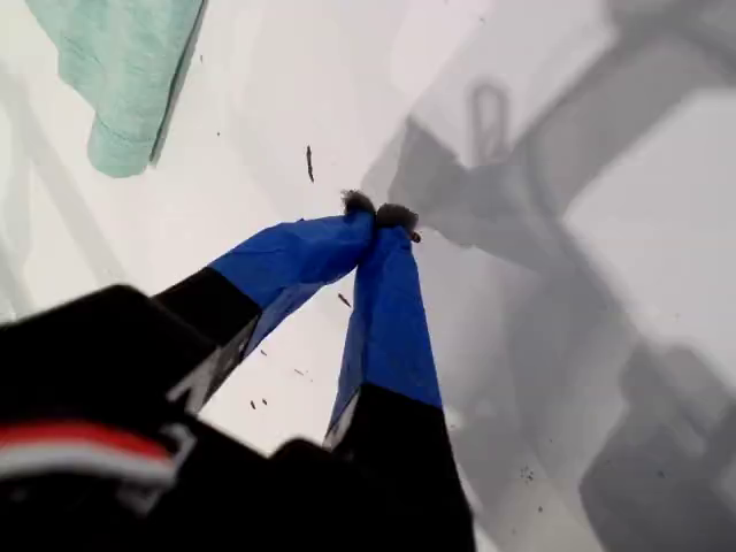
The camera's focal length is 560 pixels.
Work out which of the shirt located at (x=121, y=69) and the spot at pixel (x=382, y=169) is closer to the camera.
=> The spot at pixel (x=382, y=169) is the nearer one.
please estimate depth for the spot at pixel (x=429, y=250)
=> I'd estimate 17.0 centimeters.
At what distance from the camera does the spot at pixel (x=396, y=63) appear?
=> The camera is 15.5 centimeters from the spot at pixel (x=396, y=63).
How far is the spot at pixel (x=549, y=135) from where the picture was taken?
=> About 13.6 centimeters.
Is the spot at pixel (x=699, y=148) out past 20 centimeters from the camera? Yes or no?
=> No
